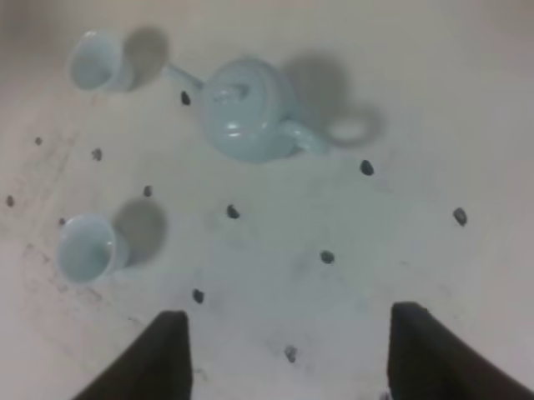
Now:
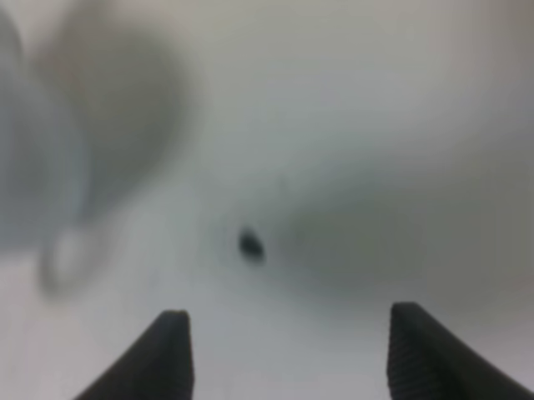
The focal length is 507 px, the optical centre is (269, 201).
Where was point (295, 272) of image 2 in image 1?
[387, 198]
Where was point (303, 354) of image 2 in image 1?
[390, 241]
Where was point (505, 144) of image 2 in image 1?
[506, 127]
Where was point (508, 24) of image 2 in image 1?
[509, 63]
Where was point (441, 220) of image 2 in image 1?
[469, 169]
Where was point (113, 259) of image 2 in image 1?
[295, 192]
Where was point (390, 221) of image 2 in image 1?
[439, 170]
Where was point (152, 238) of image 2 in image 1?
[314, 182]
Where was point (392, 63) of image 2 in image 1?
[442, 88]
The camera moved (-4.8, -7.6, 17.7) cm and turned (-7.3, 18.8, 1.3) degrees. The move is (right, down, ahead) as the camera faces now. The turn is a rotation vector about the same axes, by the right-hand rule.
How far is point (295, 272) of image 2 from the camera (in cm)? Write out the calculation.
Match in image 1: (387, 198)
Lens distortion: small
Without the rotation = (387, 198) rotated by (7.3, -18.8, -1.3) degrees = (218, 132)
Parallax in y = 132 - 272 = -140 px
Pixels from centre = 132 - 201 = -69 px
Depth = (focal length * move down - pixels from centre * move ahead) / parallax = (507 * (-7.6) - (-69) * 17.7) / (-140) = (-3853.2 - (-1221.3)) / (-140) = -2631.9 / (-140) = 18.8 cm
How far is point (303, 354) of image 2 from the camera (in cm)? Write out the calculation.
Match in image 1: (390, 241)
Lens distortion: small
Without the rotation = (390, 241) rotated by (7.3, -18.8, -1.3) degrees = (221, 175)
Parallax in y = 175 - 354 = -179 px
Pixels from centre = 175 - 201 = -26 px
Depth = (focal length * move down - pixels from centre * move ahead) / parallax = (507 * (-7.6) - (-26) * 17.7) / (-179) = (-3853.2 - (-460.2)) / (-179) = -3393 / (-179) = 19.0 cm
